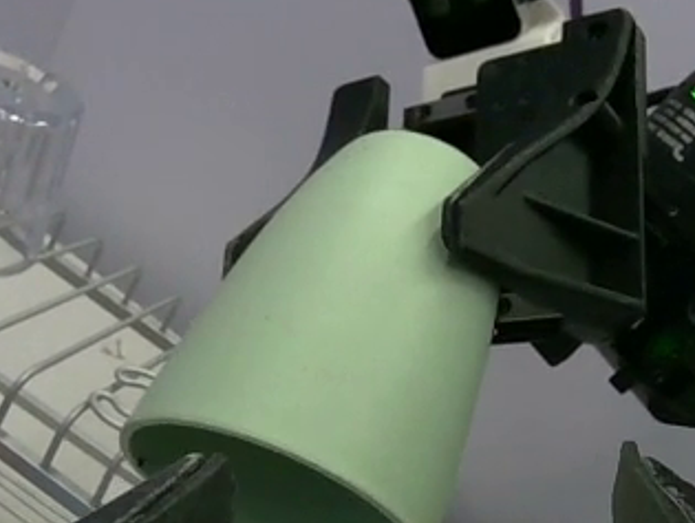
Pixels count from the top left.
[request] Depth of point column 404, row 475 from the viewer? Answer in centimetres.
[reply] 17.4 cm
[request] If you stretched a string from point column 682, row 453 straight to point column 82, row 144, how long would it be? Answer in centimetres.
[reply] 74.9 cm
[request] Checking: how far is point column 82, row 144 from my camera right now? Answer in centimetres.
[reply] 104.5 cm
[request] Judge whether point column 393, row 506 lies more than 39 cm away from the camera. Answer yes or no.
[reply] no
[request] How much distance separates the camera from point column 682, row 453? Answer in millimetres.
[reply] 824 mm
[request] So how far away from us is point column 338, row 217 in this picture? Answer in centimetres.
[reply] 21.0 cm
